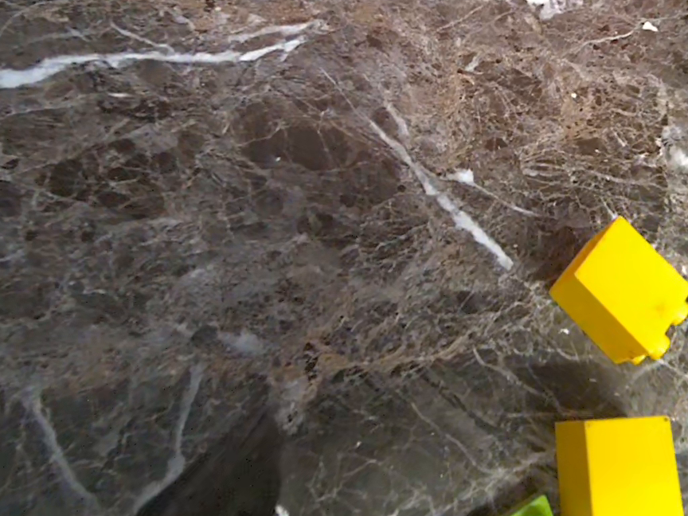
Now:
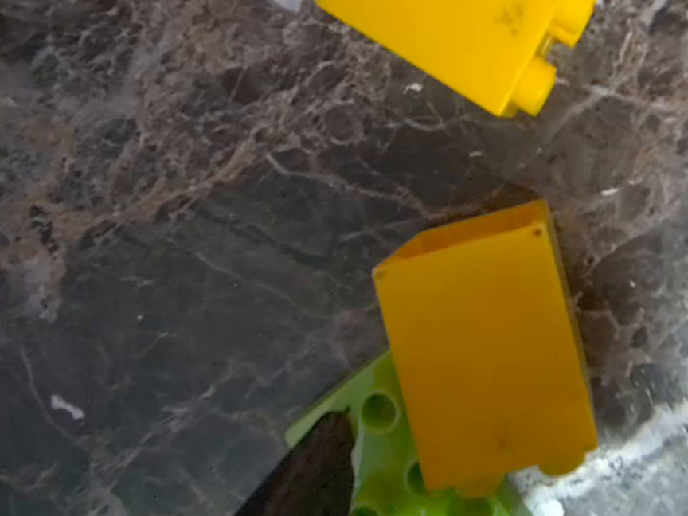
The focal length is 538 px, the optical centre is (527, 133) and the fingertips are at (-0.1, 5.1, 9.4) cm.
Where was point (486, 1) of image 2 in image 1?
[650, 298]
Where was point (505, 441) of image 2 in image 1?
out of view
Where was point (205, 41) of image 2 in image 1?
[453, 270]
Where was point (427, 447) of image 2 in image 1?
out of view
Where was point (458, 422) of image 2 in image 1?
out of view
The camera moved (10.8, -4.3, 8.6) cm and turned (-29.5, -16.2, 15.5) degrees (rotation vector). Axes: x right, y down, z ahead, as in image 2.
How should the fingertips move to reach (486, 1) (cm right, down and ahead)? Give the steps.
Same point in image 1: (650, 298)
Lens distortion: small
Without the rotation = (650, 298) rotated by (29.5, 16.2, -15.5) degrees = (832, -49)
Shift in x = 832 - 486 = 346 px
Pixels from centre = 832 - 527 = 305 px
Depth = (focal length * move right - pixels from centre * move ahead) / shift = (538 * 10.8 - 305 * 8.6) / 346 = (5810.4 - 2623) / 346 = 3187.4 / 346 = 9.2 cm
Right of the camera ~ -0.7 cm
Down from the camera ~ -2.1 cm
Offset = (right, down, depth) - fingertips = (-0.7, -2.1, 9.2) - (-0.1, 5.1, 9.4) = (-0.6, -7.2, -0.2) cm
Would the fingertips close on that exact spot? no
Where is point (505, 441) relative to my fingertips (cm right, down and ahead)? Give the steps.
Same point in image 1: out of view, so can't triangulate
Depth ~ 9.4 cm
Right of the camera ~ -0.4 cm
Down from the camera ~ 5.1 cm
Offset = (right, down, depth) - fingertips = (-0.4, 5.1, 9.4) - (-0.1, 5.1, 9.4) = (-0.3, 0.0, 0.0) cm
Would the fingertips close on that exact spot? yes
